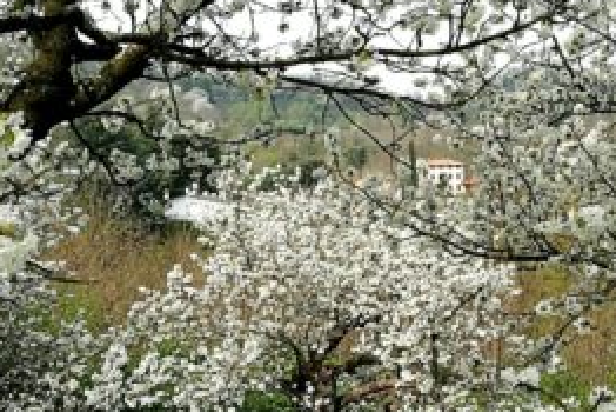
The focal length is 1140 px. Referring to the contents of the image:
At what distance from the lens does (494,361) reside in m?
9.46

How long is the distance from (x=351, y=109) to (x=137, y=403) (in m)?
4.53

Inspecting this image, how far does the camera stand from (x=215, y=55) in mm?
3946

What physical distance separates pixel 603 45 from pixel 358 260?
172 inches

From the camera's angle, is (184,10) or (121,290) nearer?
(184,10)

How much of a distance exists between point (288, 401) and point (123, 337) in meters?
1.46

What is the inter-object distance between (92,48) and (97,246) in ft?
36.6

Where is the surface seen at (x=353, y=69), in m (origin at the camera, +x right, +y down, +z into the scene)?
(0.16, -0.47, 3.90)

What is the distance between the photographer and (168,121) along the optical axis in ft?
15.8

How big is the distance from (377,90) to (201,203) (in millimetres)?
7135

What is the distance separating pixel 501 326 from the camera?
968cm

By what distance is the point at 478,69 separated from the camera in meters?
4.95

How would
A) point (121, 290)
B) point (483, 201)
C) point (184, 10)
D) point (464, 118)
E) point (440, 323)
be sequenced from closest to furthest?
point (184, 10) < point (464, 118) < point (483, 201) < point (440, 323) < point (121, 290)

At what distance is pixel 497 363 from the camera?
8562mm

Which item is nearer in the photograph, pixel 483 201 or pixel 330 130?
pixel 330 130

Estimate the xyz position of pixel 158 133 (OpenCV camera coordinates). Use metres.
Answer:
(-0.62, -0.31, 4.94)

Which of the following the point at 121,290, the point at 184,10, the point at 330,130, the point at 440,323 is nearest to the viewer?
the point at 184,10

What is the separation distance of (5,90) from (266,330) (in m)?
5.09

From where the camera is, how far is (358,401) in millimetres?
9065

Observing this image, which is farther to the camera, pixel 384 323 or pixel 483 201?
pixel 384 323

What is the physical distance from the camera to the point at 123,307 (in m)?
12.4

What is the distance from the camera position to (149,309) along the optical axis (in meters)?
9.78

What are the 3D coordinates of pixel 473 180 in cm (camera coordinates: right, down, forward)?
(108, -17, 737)
